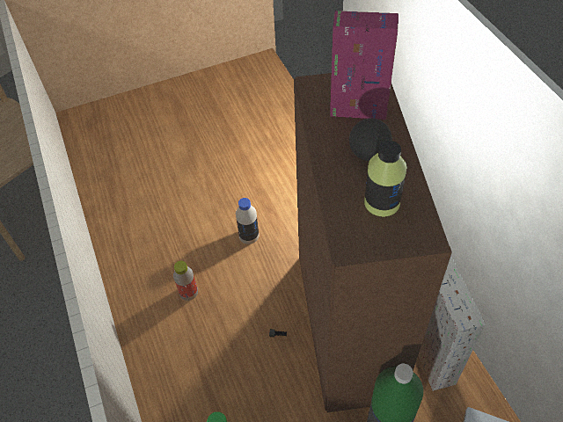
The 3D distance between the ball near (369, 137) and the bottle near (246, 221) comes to sixty-six centimetres.
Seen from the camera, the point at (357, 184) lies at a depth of ninety-five centimetres.
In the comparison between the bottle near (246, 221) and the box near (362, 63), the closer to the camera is the box.
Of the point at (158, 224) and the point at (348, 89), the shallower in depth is the point at (348, 89).
